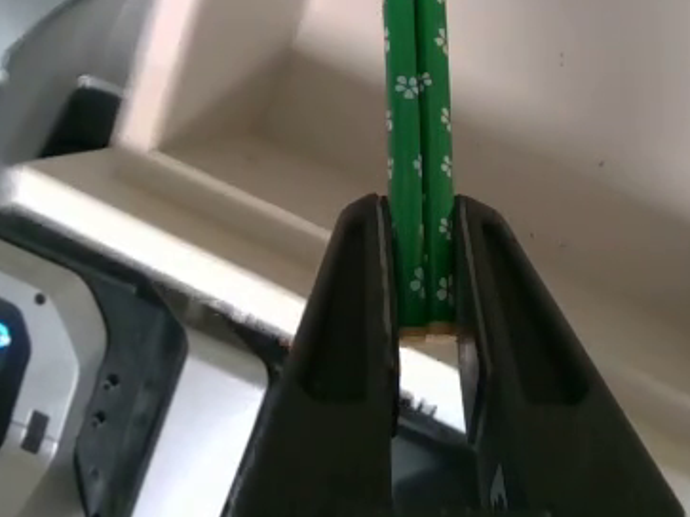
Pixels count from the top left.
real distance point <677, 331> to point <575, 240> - 8 cm
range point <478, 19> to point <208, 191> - 20 cm
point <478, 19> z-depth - 37 cm
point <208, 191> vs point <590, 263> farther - point <590, 263>
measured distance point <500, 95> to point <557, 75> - 4 cm
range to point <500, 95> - 37 cm
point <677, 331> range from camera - 36 cm
